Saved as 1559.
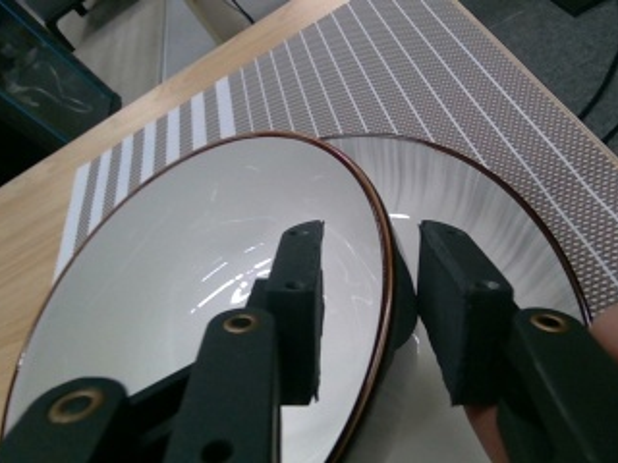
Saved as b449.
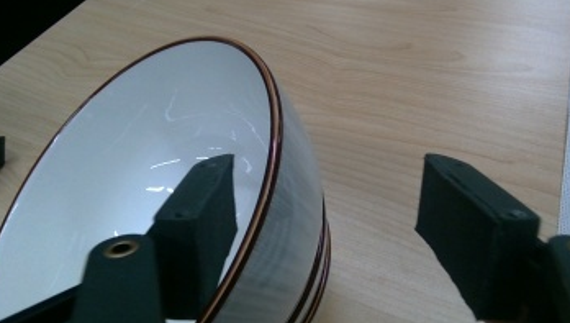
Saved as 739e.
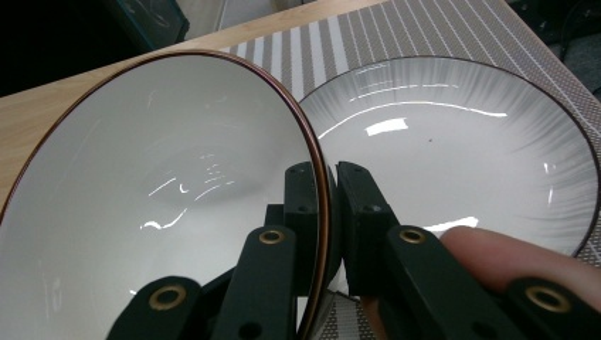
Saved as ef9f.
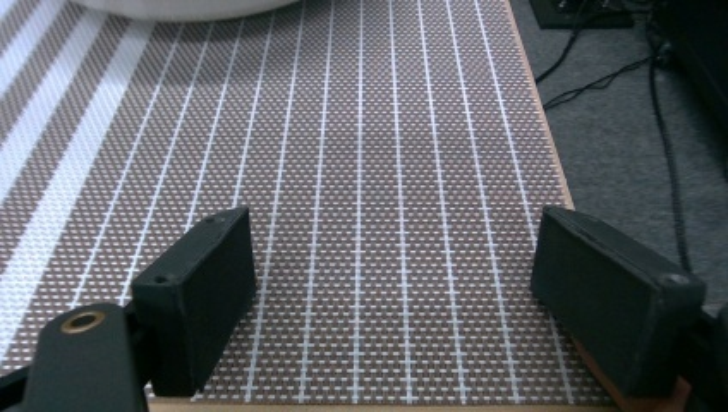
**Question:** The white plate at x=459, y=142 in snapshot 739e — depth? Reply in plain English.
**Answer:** The white plate at x=459, y=142 in snapshot 739e sits about 205 millimeters away.

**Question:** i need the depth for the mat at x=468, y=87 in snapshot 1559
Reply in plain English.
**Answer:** Around 200 millimeters.

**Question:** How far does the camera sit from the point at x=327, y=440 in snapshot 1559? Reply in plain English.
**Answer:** Roughly 141 millimeters from the viewpoint.

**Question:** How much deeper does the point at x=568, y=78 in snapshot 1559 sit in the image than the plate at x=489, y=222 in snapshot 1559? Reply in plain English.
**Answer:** 831 millimeters more distance.

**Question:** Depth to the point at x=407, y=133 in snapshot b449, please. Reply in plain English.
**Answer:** 246 millimeters or so.

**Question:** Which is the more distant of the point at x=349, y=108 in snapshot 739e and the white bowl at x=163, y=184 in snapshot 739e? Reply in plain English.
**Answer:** It's the point at x=349, y=108 in snapshot 739e.

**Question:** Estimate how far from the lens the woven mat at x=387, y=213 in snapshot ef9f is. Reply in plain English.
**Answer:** About 113 millimeters from the camera.

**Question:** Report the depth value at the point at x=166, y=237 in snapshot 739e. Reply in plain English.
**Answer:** 174 millimeters from the camera.

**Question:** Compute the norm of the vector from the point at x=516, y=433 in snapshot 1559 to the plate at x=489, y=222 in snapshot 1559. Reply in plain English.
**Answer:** I get 84 millimeters.

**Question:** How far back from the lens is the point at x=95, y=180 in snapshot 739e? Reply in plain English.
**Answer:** Estimated at 165 millimeters.

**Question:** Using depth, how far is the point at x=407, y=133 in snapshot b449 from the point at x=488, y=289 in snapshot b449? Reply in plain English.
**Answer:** It's about 187 millimeters.

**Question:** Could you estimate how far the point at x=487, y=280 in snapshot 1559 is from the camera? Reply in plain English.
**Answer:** Roughly 72 millimeters from the viewpoint.

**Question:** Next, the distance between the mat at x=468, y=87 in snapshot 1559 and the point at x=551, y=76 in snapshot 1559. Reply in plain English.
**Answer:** Estimated: 1004 millimeters.

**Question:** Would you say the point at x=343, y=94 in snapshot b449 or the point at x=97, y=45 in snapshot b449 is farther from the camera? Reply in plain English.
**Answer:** The point at x=97, y=45 in snapshot b449.

